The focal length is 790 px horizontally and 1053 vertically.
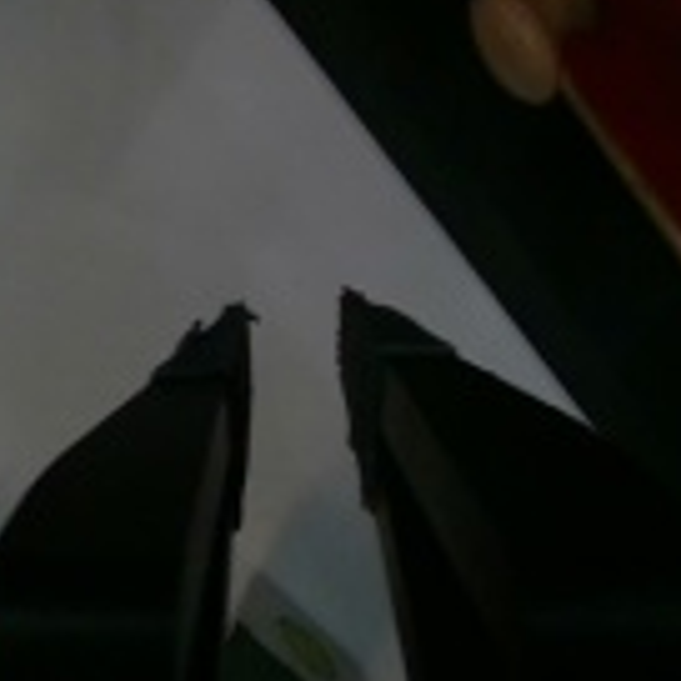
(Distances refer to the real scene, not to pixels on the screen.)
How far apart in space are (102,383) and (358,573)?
0.09 meters

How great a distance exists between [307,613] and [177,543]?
0.16 metres

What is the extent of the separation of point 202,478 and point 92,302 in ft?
0.50

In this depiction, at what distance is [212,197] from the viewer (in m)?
0.22

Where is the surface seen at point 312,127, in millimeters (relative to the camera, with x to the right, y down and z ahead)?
(-8, -45, 221)

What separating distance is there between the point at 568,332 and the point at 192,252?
106 millimetres

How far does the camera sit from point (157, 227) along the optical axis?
225 millimetres

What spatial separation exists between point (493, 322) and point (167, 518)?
0.508ft

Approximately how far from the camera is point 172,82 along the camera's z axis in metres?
0.22

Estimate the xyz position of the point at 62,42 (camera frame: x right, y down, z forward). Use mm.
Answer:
(-83, -66, 223)

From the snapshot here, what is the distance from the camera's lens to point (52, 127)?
8.85 inches

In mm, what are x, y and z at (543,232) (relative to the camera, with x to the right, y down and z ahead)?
(55, -23, 222)

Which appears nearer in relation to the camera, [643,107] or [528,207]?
[643,107]

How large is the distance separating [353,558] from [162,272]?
0.08 meters

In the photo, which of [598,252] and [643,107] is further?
[598,252]

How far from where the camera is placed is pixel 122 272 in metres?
0.23

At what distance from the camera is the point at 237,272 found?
22.5 centimetres

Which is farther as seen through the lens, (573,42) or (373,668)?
(373,668)

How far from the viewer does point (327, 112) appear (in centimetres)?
22.1

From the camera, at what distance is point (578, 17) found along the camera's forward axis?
6.55 inches

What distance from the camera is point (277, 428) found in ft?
0.75
